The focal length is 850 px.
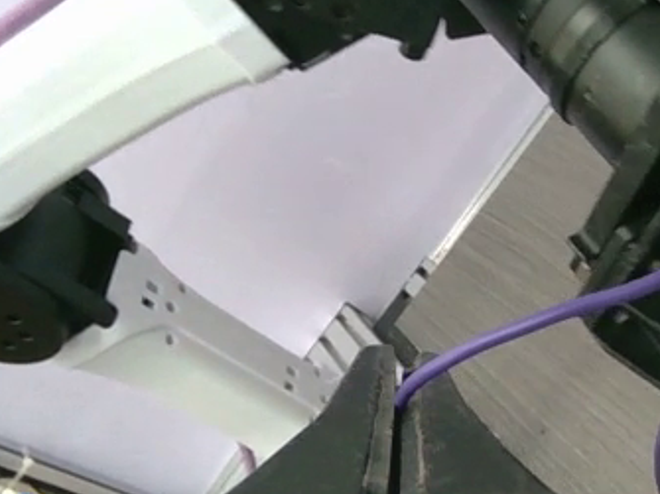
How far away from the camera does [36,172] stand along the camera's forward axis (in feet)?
1.158

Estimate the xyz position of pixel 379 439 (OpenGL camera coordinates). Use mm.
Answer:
(6, -22, -98)

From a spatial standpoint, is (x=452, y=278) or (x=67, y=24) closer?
(x=67, y=24)

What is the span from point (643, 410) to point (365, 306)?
404mm

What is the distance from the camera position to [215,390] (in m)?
0.484

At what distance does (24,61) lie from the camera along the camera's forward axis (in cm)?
32.5

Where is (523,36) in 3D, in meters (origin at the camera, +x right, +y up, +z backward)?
(0.063, 0.068, -0.273)

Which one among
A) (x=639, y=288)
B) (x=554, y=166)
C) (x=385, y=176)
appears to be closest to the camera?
(x=639, y=288)

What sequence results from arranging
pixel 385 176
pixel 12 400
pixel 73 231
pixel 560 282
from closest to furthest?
pixel 73 231 < pixel 560 282 < pixel 12 400 < pixel 385 176

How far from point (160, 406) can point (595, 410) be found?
1.504 feet

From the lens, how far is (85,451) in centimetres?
86.2

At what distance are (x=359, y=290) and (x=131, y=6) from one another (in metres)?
0.643

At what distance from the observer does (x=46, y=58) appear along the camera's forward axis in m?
0.319

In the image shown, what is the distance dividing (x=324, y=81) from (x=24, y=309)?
48.3 centimetres

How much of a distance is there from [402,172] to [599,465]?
407mm

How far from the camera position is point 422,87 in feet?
2.816

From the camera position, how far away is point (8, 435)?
0.831 m

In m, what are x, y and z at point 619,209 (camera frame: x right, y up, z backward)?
(0.086, 0.011, -0.245)

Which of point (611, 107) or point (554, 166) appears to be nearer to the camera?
point (611, 107)

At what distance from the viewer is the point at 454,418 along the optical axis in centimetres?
10.5

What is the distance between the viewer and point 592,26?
252 millimetres

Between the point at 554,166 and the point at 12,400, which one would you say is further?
the point at 12,400

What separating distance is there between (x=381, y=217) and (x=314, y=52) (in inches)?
24.04
